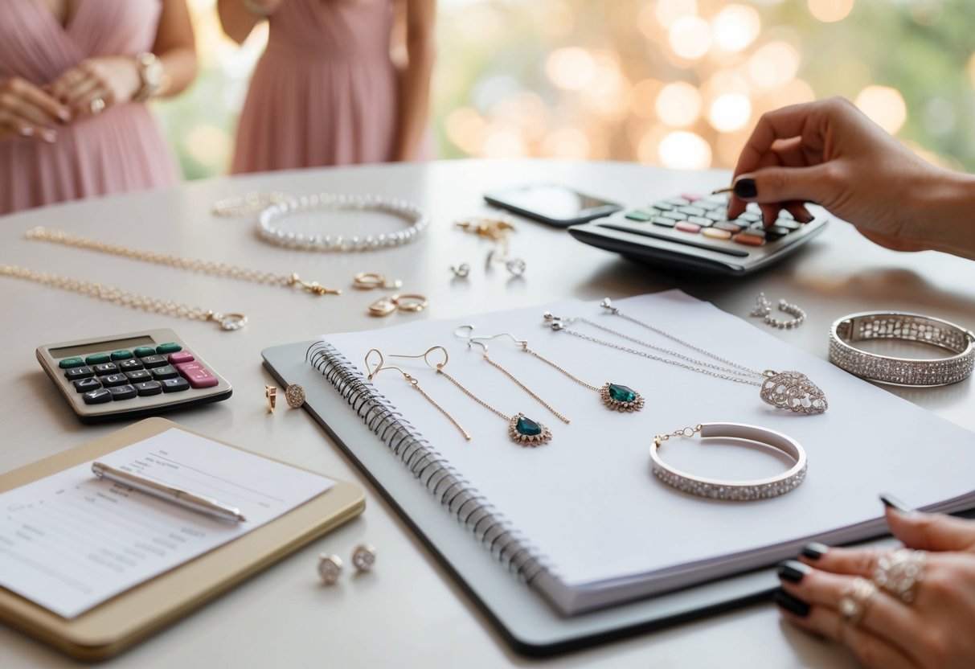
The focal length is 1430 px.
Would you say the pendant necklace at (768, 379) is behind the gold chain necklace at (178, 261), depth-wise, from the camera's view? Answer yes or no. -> No
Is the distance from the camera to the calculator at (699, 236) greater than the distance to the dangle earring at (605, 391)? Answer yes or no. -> Yes
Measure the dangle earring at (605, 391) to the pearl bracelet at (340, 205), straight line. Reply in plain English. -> 40.2 cm or so.
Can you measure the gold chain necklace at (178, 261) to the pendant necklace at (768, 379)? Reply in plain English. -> Approximately 40.5 cm.
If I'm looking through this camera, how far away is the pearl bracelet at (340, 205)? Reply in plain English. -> I'd estimate 104.9 cm.
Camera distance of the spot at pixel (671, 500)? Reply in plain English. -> About 62.2 cm.
